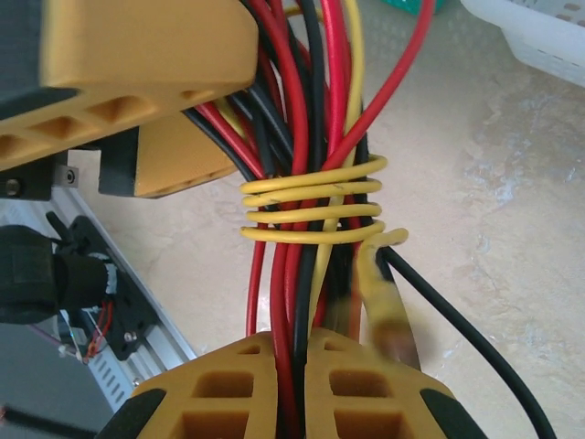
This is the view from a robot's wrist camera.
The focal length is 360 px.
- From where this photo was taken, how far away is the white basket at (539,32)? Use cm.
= 19.0
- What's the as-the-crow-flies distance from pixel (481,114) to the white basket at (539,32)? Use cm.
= 10.8
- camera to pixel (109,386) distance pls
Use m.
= 0.421
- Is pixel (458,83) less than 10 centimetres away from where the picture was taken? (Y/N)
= N.
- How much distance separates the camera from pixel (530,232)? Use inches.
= 10.5
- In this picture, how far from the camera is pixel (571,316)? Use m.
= 0.249
